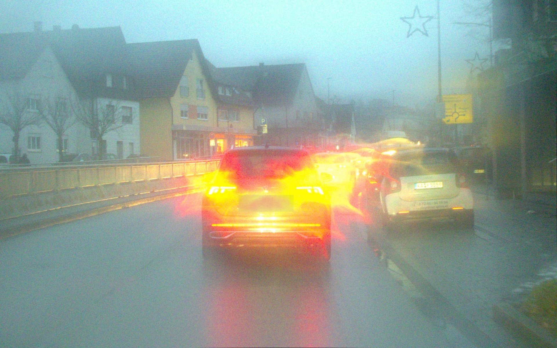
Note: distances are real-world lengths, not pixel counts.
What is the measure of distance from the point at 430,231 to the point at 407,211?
1.85 feet

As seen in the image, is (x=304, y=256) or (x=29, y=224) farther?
(x=29, y=224)

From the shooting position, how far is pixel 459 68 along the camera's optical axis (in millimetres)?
49310

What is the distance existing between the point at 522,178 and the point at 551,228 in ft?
32.5

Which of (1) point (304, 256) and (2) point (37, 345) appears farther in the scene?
(1) point (304, 256)

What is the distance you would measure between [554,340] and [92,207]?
740 inches

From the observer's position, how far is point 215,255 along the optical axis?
13.0 meters

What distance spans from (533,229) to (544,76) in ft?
33.4

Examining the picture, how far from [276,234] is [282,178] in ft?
2.39

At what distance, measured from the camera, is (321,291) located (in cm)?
1105

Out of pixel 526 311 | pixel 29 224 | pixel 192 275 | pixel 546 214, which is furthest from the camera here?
pixel 546 214

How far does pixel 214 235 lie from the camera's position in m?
12.9

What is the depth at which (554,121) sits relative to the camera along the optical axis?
77.2ft

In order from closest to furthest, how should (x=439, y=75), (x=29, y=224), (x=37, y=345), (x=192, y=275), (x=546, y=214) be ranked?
(x=37, y=345), (x=192, y=275), (x=29, y=224), (x=546, y=214), (x=439, y=75)

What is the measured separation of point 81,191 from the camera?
25.7 m

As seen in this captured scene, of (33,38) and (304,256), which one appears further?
(33,38)

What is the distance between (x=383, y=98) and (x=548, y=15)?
4280 centimetres

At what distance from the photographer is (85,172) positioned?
26.8 m

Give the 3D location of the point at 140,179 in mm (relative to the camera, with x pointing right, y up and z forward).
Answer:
(-4501, -311, 32962)

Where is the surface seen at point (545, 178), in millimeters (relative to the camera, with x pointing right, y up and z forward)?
(6379, -178, 23567)

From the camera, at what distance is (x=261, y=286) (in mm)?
12877

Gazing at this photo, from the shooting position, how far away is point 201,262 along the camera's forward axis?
13.0 m

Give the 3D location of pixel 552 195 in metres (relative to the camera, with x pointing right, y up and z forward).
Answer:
(6.55, -0.58, 23.58)
